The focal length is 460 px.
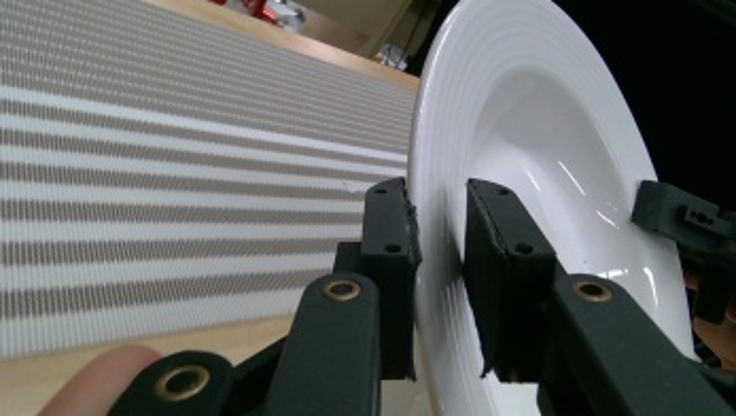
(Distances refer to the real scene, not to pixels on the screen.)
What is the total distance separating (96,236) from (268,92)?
0.691ft

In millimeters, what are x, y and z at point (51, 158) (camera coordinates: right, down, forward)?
(-147, -24, 223)

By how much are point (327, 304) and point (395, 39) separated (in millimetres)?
2000

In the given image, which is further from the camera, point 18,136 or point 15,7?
point 15,7

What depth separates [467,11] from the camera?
13.1 centimetres

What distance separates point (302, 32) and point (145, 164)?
2148 mm

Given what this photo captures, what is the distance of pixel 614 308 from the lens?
0.207 feet

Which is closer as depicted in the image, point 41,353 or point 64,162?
point 41,353

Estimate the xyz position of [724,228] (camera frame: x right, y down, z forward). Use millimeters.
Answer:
(174, 10, 213)

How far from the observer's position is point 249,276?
236 mm

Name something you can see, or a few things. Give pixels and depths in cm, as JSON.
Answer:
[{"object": "plate", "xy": [539, 151], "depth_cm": 20.1}]

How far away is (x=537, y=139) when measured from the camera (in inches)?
7.77

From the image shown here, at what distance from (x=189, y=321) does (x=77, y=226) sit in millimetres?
64

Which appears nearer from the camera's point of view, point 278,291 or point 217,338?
point 217,338

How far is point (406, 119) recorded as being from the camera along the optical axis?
0.51 meters

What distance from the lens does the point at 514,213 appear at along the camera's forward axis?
89mm

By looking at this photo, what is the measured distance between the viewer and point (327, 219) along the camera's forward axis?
305 millimetres

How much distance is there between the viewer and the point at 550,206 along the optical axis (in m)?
0.20
